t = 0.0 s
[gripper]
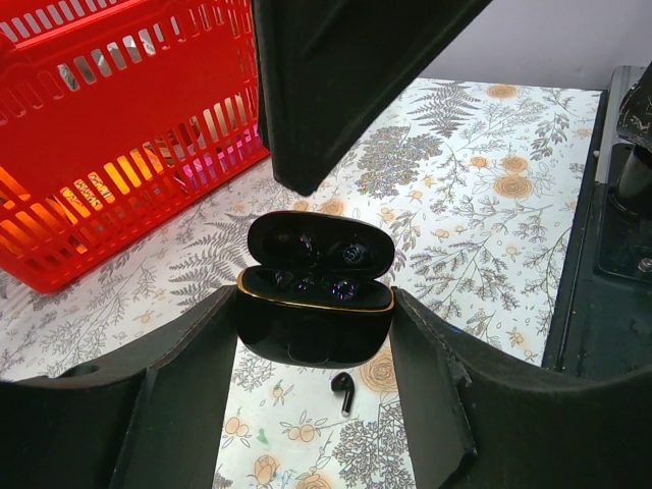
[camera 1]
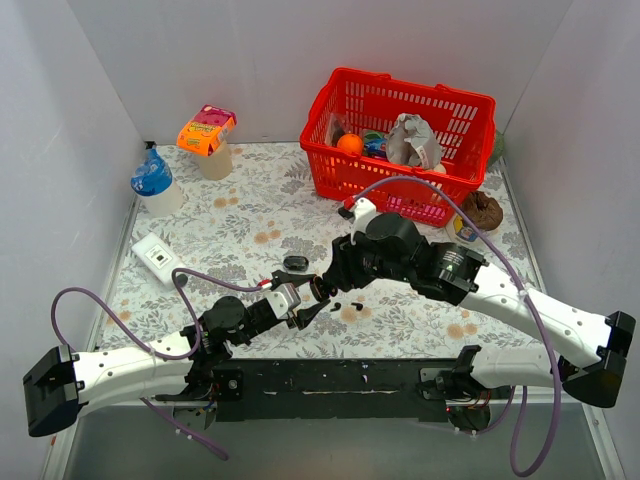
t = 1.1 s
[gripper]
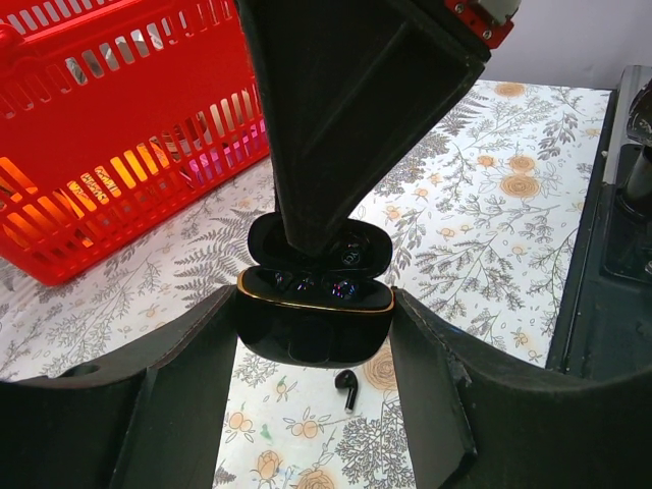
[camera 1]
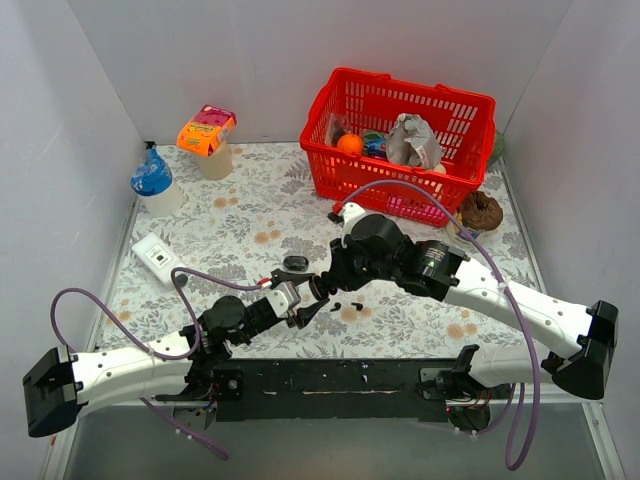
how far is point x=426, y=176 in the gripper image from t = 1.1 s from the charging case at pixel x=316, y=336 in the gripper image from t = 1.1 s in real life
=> 38.9 centimeters
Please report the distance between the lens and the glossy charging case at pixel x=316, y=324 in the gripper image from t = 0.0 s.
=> 12.6 centimeters
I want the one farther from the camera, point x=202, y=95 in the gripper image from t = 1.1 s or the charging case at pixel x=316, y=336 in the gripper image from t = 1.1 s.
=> Point x=202, y=95 in the gripper image from t = 1.1 s
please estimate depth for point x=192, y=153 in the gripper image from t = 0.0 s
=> 47.9 centimeters
